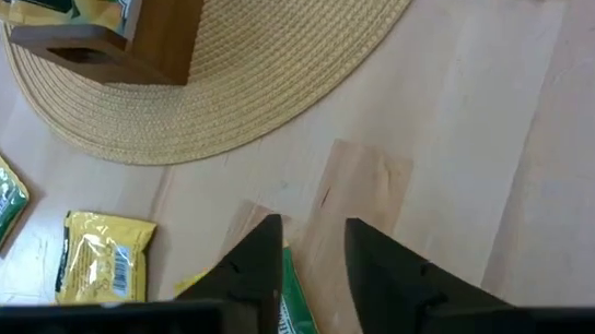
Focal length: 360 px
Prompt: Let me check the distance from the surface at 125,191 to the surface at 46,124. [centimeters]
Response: 9.8 cm

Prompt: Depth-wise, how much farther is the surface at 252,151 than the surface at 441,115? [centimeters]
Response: 2.8 cm

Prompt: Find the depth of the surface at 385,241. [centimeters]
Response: 8.7 cm

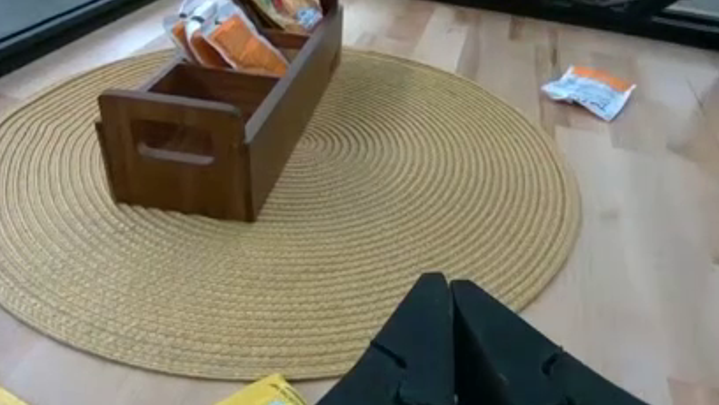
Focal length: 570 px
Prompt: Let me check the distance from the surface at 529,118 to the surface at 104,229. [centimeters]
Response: 30.7 cm

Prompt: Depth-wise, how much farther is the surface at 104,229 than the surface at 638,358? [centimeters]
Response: 5.4 cm

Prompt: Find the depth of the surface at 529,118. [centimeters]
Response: 43.8 cm

